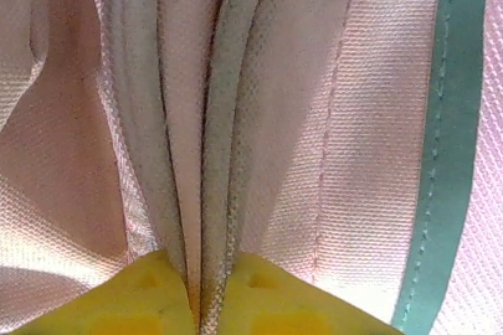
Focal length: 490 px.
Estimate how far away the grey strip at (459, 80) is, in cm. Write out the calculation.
Physical size ≈ 1.0 cm
Edge pixels: (431, 76), (480, 83)
Size in the image = √((480 - 431)² + (83 - 76)²) = 49 px
Depth = focal length × physical size / size in the image = 490 × 1.0 / 49 = 10.0 cm
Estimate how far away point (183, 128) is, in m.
0.086
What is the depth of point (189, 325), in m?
0.068
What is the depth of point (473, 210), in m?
0.104
